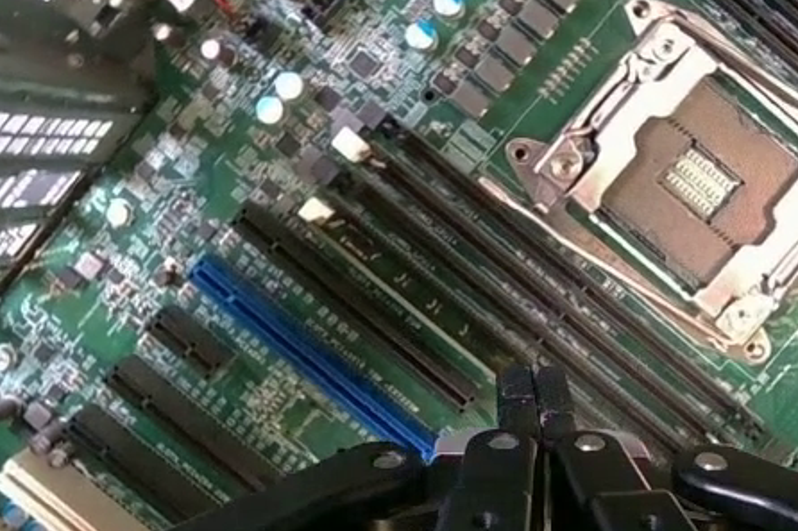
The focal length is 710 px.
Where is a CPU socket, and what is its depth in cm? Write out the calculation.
Pixel: (693, 172)
Edge pixels: (623, 269), (769, 88)
Span in pixels = √((769 − 623)² + (269 − 88)²) = 233 px
Actual span ≈ 7.0 cm
Depth = focal length × actual span / span in pixels = 710 × 7.0 / 233 = 21.3 cm
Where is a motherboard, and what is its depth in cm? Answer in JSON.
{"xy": [446, 22], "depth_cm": 21.1}
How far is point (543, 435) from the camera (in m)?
0.12
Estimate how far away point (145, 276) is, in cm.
21.6
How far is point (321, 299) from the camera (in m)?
0.21
